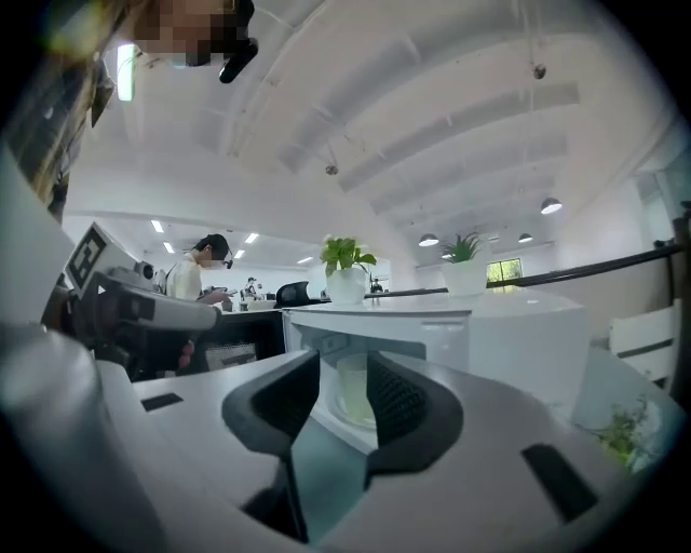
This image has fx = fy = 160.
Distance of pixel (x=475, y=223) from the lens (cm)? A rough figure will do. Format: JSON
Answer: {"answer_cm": 427}
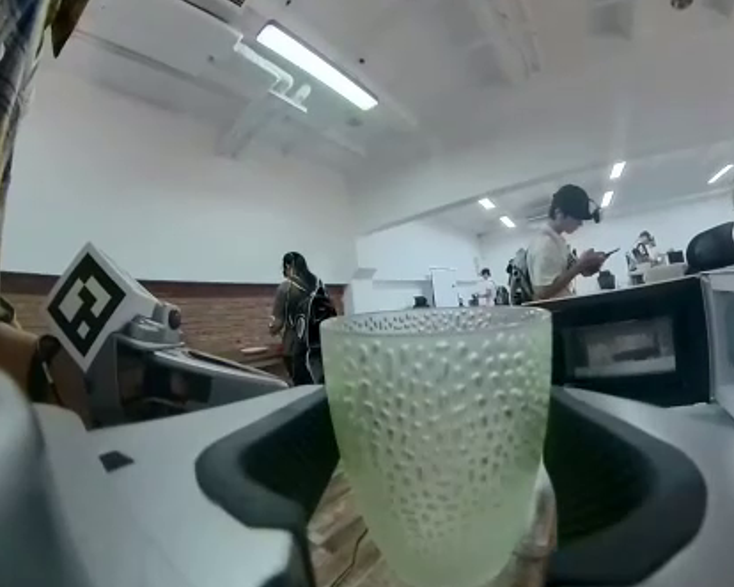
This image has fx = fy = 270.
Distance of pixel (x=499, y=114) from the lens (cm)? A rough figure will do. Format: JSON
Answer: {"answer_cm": 241}
